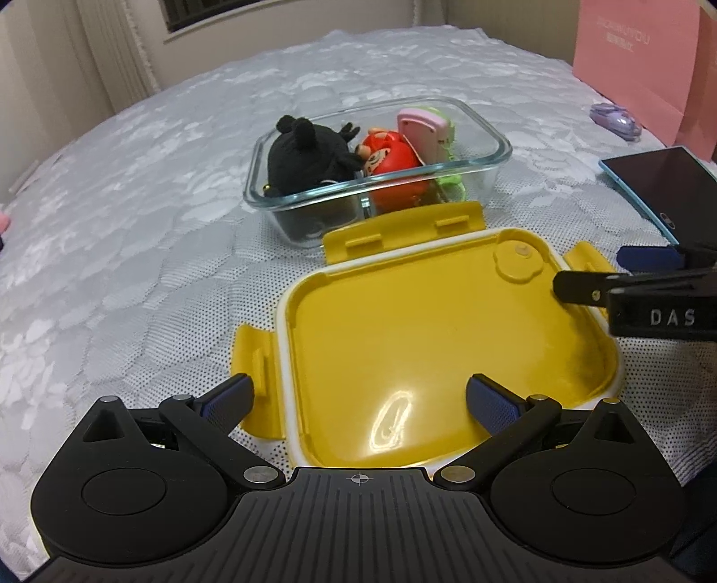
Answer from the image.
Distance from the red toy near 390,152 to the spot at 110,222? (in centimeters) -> 35.7 cm.
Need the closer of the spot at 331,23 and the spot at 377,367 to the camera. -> The spot at 377,367.
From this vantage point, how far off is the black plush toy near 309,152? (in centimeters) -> 22.5 cm.
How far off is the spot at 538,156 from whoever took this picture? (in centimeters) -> 28.9 cm.
